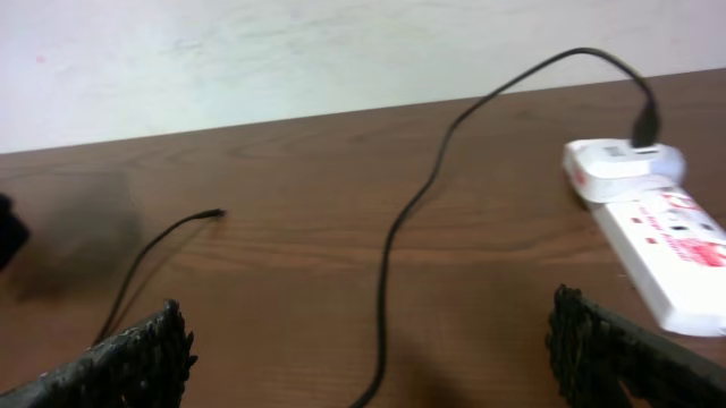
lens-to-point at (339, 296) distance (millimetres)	299
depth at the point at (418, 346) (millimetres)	251
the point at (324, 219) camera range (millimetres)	388
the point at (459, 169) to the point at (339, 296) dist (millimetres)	207
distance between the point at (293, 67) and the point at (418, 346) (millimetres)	477
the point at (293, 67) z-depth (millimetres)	581
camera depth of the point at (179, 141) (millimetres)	649
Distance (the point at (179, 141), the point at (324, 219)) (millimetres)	404
